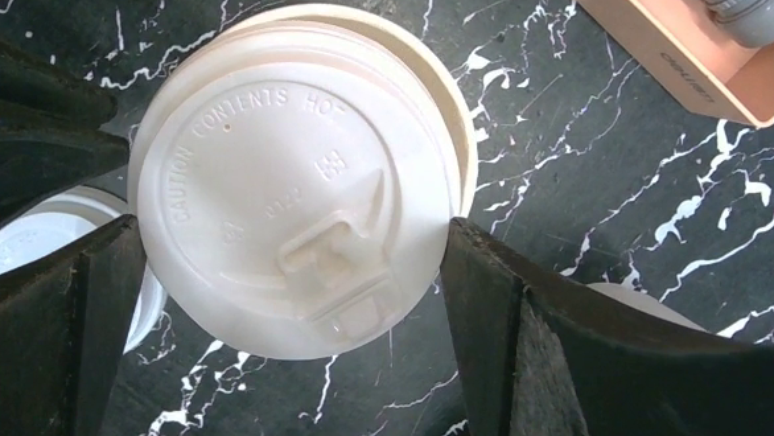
From the lens, the white lid at (x=292, y=173) is about 14.1 cm away.
From the image, the width of the white lid at (x=292, y=173) is estimated at 8.3 cm.
